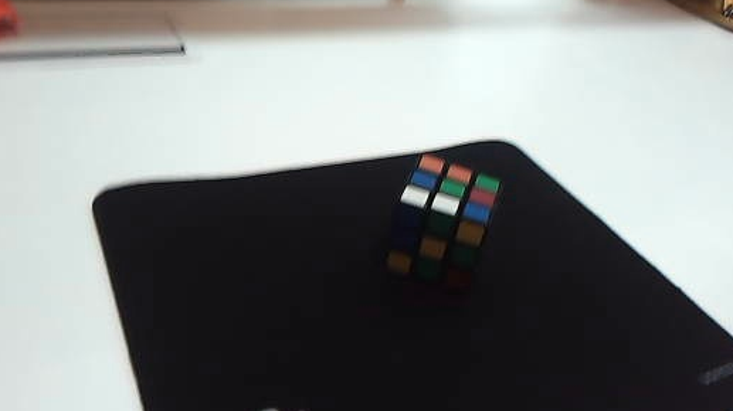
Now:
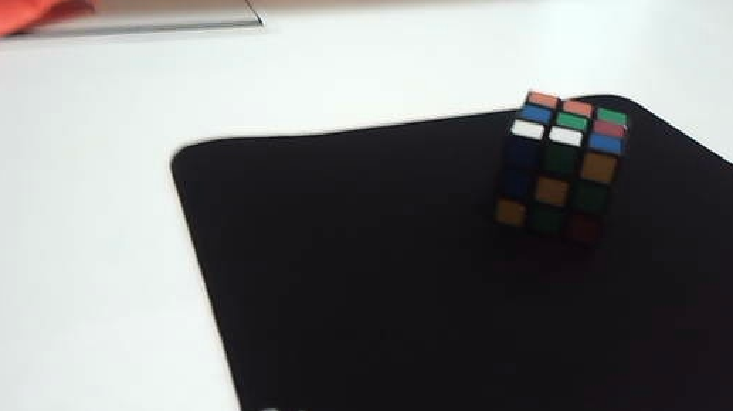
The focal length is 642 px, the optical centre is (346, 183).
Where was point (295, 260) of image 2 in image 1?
[207, 309]
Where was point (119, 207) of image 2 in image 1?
[43, 255]
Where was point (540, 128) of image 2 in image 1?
[426, 196]
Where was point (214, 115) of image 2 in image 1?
[136, 155]
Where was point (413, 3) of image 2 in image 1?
[332, 32]
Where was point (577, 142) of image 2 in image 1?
[454, 211]
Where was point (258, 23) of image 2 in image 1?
[181, 51]
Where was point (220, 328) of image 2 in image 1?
[136, 378]
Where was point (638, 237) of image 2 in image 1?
[506, 284]
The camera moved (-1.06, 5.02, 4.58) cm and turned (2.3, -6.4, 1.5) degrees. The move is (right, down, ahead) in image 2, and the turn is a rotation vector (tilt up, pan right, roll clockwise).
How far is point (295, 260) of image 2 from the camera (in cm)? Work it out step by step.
Match in image 1: (207, 309)
Lens distortion: small
With the camera's turn undone = (207, 309) rotated by (-2.3, 6.4, -1.5) degrees = (283, 336)
Parallax in y = 336 − 260 = 76 px
Pixels from centre = 336 − 183 = 153 px
Depth = (focal length × move down − pixels from centre × move ahead) / parallax = (642 × 5.02 − 153 × 4.58) / 76 = (3222.84 − 700.74) / 76 = 2522.1 / 76 = 33.2 cm
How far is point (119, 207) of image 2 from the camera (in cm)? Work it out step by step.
Match in image 1: (43, 255)
Lens distortion: small
With the camera's turn undone = (43, 255) rotated by (-2.3, 6.4, -1.5) degrees = (127, 284)
Parallax in y = 284 − 207 = 77 px
Pixels from centre = 284 − 183 = 101 px
Depth = (focal length × move down − pixels from centre × move ahead) / parallax = (642 × 5.02 − 101 × 4.58) / 77 = (3222.84 − 462.58) / 77 = 2760.26 / 77 = 35.8 cm
